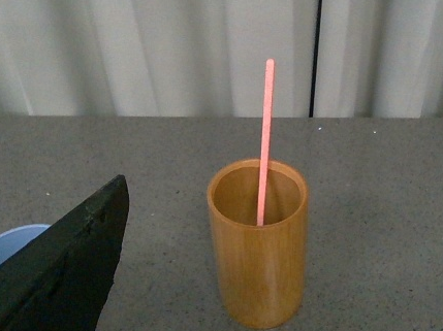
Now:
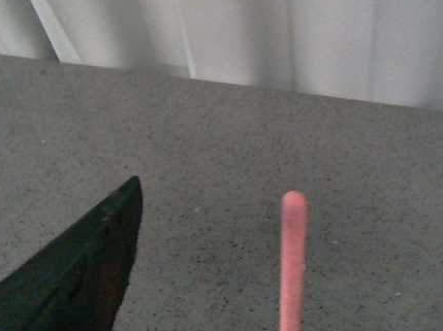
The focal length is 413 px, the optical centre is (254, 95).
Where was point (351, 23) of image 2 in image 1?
[133, 59]
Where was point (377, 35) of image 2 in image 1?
[151, 66]
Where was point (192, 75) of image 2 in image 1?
[29, 112]
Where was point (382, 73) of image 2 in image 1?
[162, 93]
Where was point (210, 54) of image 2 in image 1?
[41, 92]
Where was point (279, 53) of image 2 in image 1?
[96, 89]
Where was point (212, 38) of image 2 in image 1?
[41, 80]
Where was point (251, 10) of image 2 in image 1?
[68, 58]
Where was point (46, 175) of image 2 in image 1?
out of view
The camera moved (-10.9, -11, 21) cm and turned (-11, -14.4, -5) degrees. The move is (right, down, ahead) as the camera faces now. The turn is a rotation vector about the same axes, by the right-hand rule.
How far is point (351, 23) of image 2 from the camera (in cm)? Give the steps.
In image 1: (133, 59)
Lens distortion: small
Corrected for the turn = (133, 59) rotated by (11, 14.4, 5) degrees = (245, -27)
Shift in x = 245 - 351 = -106 px
Pixels from centre = 245 - 254 = -9 px
Depth = (focal length * move right - pixels from centre * move ahead) / shift = (413 * (-10.9) - (-9) * 21) / (-106) = (-4501.7 - (-189)) / (-106) = -4312.7 / (-106) = 40.7 cm
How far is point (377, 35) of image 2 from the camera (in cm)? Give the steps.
In image 1: (151, 66)
Lens distortion: small
Corrected for the turn = (151, 66) rotated by (11, 14.4, 5) degrees = (262, -19)
Shift in x = 262 - 377 = -115 px
Pixels from centre = 262 - 254 = 8 px
Depth = (focal length * move right - pixels from centre * move ahead) / shift = (413 * (-10.9) - 8 * 21) / (-115) = (-4501.7 - 168) / (-115) = -4669.7 / (-115) = 40.6 cm
